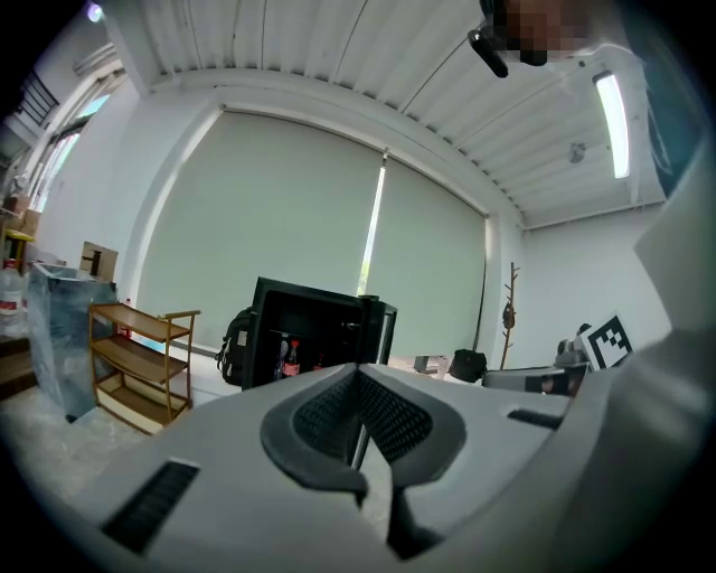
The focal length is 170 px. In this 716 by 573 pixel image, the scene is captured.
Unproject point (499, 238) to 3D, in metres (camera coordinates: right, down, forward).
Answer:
(2.066, -0.659, 1.993)

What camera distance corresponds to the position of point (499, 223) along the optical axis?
200.1cm

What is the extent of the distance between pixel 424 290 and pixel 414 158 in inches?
58.17

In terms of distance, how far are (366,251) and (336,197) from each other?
0.544m

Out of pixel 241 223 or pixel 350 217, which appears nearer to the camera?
pixel 241 223

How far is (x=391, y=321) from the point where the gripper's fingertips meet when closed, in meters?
0.772

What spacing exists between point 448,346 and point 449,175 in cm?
209.5

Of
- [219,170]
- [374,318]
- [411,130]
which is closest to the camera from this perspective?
[374,318]

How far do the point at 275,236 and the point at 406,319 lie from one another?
4.468 feet

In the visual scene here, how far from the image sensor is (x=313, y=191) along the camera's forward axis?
1.302m

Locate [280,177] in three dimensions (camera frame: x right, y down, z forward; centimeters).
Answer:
(-64.3, -89.1, 120.0)

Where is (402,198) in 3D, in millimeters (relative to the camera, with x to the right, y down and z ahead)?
(465, -892, 1620)

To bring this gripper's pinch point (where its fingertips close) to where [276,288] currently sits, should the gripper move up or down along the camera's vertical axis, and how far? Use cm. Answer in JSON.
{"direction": "up", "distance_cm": 4.1}

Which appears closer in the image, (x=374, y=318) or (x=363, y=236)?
(x=374, y=318)

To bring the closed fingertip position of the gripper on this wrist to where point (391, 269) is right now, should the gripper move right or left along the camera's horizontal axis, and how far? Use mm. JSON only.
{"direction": "right", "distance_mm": 301}

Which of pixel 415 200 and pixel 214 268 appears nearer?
pixel 214 268

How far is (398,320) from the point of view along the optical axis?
155.1 cm

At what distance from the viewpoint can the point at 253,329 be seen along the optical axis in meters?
0.458

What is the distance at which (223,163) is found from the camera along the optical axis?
3.324ft

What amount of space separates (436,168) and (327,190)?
1369mm

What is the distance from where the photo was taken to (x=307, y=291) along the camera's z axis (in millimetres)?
514

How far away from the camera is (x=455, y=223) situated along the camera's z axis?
6.259ft

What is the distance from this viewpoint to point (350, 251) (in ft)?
4.600

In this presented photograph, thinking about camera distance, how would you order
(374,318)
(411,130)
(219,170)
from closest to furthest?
(374,318) < (219,170) < (411,130)

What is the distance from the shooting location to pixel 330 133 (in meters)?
1.372

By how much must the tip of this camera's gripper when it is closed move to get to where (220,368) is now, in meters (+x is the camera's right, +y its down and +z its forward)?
(-0.937, 0.524, 0.785)

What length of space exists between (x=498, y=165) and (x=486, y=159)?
20.5 cm
